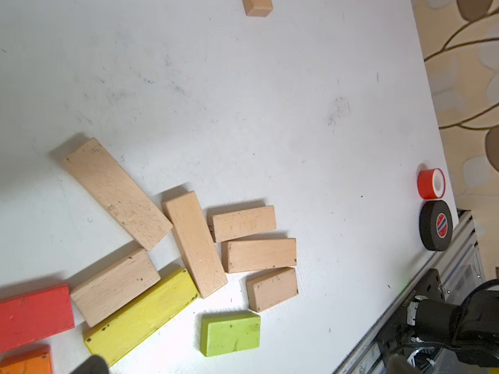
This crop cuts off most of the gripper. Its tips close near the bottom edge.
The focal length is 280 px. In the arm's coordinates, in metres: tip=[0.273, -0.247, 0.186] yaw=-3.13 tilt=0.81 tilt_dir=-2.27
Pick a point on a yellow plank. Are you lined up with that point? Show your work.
Yellow plank: pixel (144, 314)
Where the gripper would land if lowered vertically: (137, 300)
Error right in the picture ≈ 0.006 m
Error up in the picture ≈ -0.011 m
Picture right, in the arm's axes = (cos(yaw), sin(yaw)) = (cos(-3.13), sin(-3.13)) = (-1.000, -0.012)
Picture up, in the arm's axes = (-sin(yaw), cos(yaw)) = (0.012, -1.000)
Move = error right × picture right + error up × picture up = 0.006 × (-1.000, -0.012) + (-0.011) × (0.012, -1.000) = (-0.006, 0.011) m
Goal = tip + move = (0.273, -0.247) + (-0.006, 0.011) = (0.267, -0.236) m
Length of the move = √((-0.006)² + 0.011²) = 0.013 m
Lined up (within 0.02 m)? 0.013 < 0.02, so yes
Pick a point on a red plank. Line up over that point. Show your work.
Red plank: pixel (11, 323)
Where the gripper would land if lowered vertically: (137, 300)
Error right in the picture ≈ -0.078 m
Error up in the picture ≈ -0.005 m
Picture right, in the arm's axes = (cos(yaw), sin(yaw)) = (cos(-3.13), sin(-3.13)) = (-1.000, -0.012)
Picture up, in the arm's axes = (-sin(yaw), cos(yaw)) = (0.012, -1.000)
Move = error right × picture right + error up × picture up = -0.078 × (-1.000, -0.012) + (-0.005) × (0.012, -1.000) = (0.078, 0.006) m
Goal = tip + move = (0.273, -0.247) + (0.078, 0.006) = (0.351, -0.241) m
Length of the move = √(0.078² + 0.006²) = 0.078 m
Lined up to begin with (within 0.02 m)? 0.078 ≥ 0.02, so no
